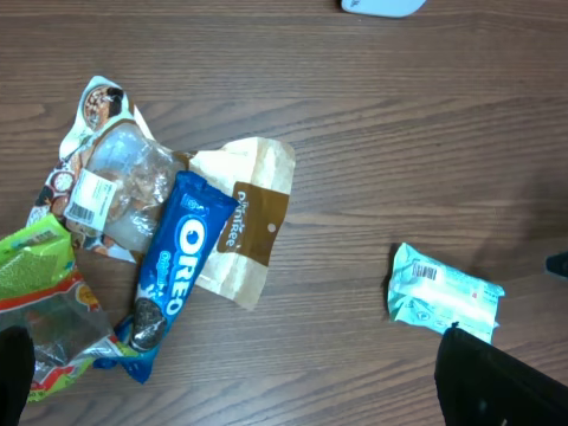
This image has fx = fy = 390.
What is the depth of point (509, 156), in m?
0.45
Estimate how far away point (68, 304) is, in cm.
32.8
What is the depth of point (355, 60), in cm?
42.0
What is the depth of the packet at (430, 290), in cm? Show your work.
Real span ≈ 11.2 cm
Edges: (390, 279), (496, 308)
Span in pixels = √((496 - 390)² + (308 - 279)²) = 110 px
Distance from the camera = focal length · real span / span in pixels = 390 · 11.2 / 110 = 39.7 cm
